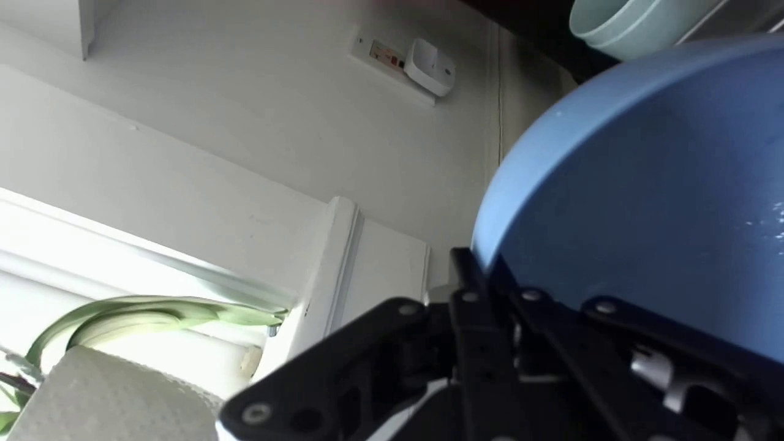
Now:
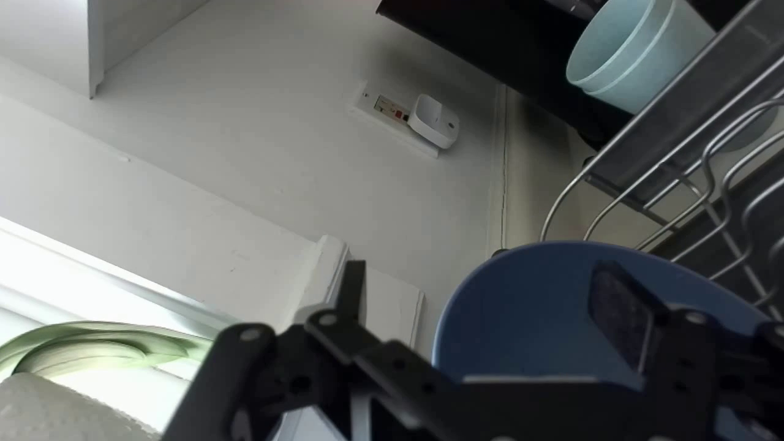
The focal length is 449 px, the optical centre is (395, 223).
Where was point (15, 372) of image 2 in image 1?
[69, 347]
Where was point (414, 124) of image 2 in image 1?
[410, 71]
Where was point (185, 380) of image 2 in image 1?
[212, 337]
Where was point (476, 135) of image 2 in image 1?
[471, 79]
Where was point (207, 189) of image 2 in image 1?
[215, 153]
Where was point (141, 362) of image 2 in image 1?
[175, 326]
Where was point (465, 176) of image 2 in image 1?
[462, 125]
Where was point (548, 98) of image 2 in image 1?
[545, 42]
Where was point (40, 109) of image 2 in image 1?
[34, 74]
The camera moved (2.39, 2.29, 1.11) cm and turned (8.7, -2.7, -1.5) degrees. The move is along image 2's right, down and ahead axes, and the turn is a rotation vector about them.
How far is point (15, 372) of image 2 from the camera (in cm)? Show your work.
Same point in image 1: (69, 347)
Lens distortion: small
Corrected for the turn = (69, 347) rotated by (-8.7, 2.7, 1.5) degrees = (80, 410)
Parallax in x = 80 - 15 = 65 px
Pixels from centre = 80 - 395 = -315 px
Depth = (focal length · move right - pixels from centre · move ahead) / parallax = (449 · 2.39 - (-315) · 1.11) / 65 = (1073.11 - (-349.65)) / 65 = 1422.76 / 65 = 21.9 cm
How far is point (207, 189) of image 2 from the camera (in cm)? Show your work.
Same point in image 1: (215, 153)
Lens distortion: small
Corrected for the turn = (215, 153) rotated by (-8.7, 2.7, 1.5) degrees = (242, 218)
Parallax in x = 242 - 207 = 35 px
Pixels from centre = 242 - 395 = -153 px
Depth = (focal length · move right - pixels from centre · move ahead) / parallax = (449 · 2.39 - (-153) · 1.11) / 35 = (1073.11 - (-169.83)) / 35 = 1242.94 / 35 = 35.5 cm
